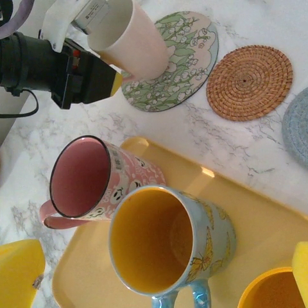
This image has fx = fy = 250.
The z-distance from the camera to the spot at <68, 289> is 0.37 m.
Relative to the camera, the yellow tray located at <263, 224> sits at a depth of 0.26 m.
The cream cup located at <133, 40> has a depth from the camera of 0.31 m.
